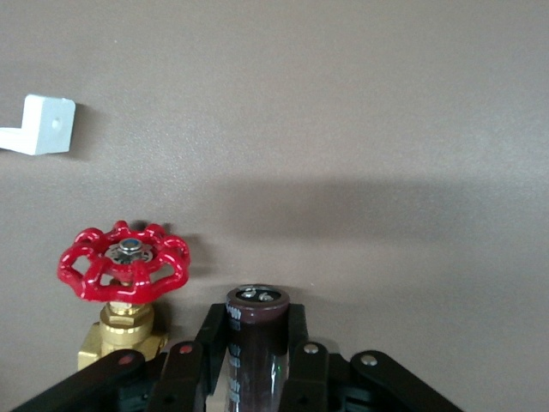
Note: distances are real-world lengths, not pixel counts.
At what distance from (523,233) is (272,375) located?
0.144 meters

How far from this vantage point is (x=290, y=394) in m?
0.088

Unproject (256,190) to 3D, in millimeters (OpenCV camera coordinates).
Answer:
(-11, -9, 167)

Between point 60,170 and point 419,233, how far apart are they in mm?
184

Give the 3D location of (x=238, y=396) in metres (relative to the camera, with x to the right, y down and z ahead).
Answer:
(-0.017, 0.082, 0.145)

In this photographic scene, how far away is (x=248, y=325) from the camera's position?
0.463 feet

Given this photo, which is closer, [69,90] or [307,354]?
[307,354]

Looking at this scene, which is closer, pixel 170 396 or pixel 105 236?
pixel 170 396

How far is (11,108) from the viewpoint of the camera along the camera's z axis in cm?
16.3

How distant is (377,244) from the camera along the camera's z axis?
16.9 centimetres

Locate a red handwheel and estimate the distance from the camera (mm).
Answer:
(124, 275), 127 mm

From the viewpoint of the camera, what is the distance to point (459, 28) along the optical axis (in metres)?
0.160

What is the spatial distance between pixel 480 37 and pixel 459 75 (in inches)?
0.81

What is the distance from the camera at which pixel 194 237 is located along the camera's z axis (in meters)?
0.169

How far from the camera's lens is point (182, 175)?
16.6 cm

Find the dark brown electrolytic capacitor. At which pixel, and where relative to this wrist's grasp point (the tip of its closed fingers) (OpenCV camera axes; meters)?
(256, 348), offset (0.001, -0.003, -0.022)

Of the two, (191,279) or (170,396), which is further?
(191,279)

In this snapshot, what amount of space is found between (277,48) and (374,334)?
0.153 meters

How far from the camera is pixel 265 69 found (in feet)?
0.529
